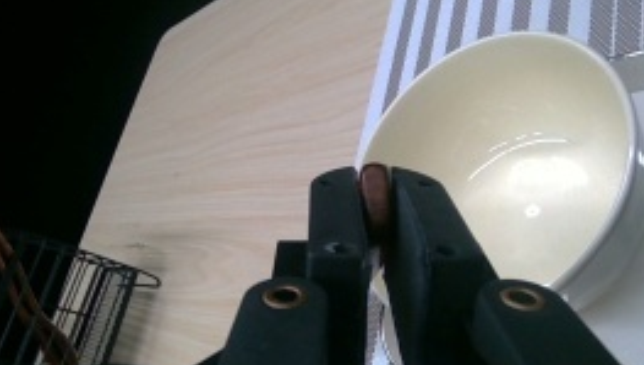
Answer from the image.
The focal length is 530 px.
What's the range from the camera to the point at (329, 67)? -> Approximately 43.3 centimetres.
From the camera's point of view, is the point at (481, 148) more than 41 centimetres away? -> no
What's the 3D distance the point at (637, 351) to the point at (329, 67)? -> Just about 30.3 centimetres.
